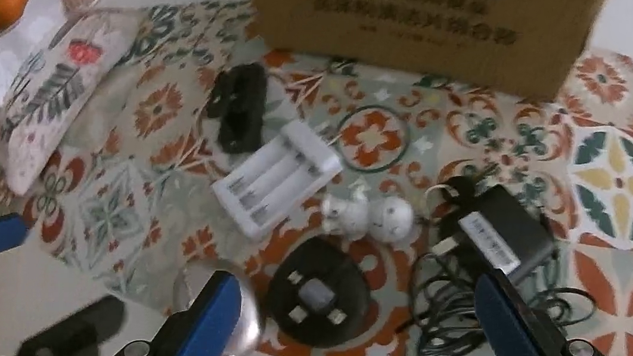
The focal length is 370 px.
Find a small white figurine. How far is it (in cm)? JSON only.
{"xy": [387, 220], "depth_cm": 19.6}
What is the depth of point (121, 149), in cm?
26.6
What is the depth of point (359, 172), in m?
0.238
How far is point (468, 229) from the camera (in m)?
0.184
